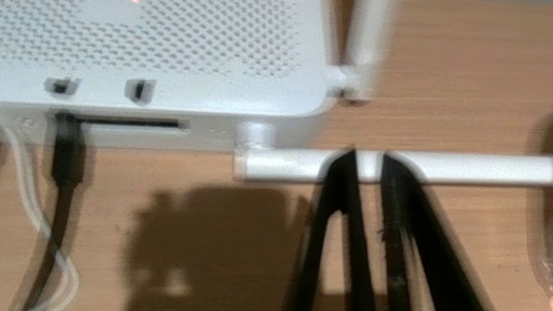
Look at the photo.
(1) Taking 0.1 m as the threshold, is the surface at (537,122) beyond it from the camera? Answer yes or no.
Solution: Yes.
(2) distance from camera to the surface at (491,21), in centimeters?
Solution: 32.9 cm, roughly.
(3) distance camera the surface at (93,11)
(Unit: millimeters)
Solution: Estimated at 273 mm.
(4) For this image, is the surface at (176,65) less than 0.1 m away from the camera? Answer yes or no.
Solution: No.
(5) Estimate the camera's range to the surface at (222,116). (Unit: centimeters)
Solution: It's about 25.3 cm away.
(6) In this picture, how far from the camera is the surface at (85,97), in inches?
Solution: It's roughly 9.9 in from the lens.
